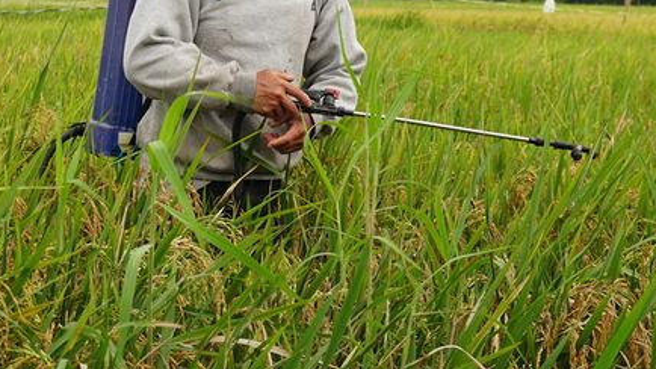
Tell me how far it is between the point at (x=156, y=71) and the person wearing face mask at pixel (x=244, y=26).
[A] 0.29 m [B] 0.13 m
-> A
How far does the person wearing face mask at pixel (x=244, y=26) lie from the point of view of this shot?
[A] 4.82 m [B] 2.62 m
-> B
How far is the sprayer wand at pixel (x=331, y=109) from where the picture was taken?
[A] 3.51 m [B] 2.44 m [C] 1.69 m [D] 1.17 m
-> B
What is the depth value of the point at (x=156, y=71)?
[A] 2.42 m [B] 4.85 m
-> A
